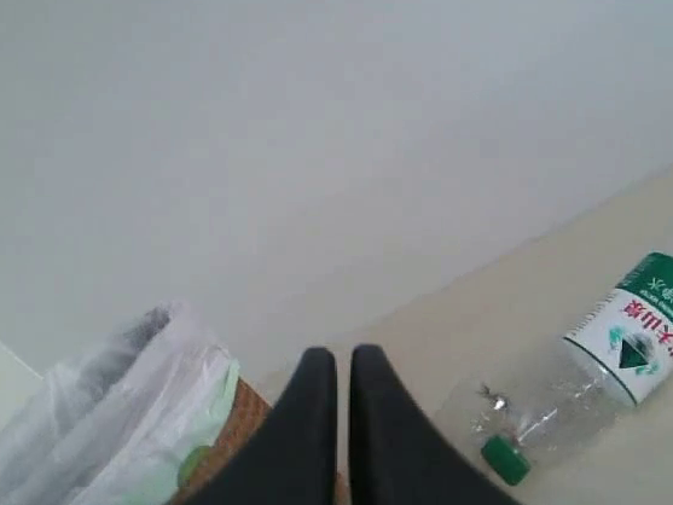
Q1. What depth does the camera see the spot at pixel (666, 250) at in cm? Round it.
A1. 52

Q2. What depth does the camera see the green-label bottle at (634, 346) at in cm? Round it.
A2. 40

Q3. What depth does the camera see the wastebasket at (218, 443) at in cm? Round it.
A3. 47

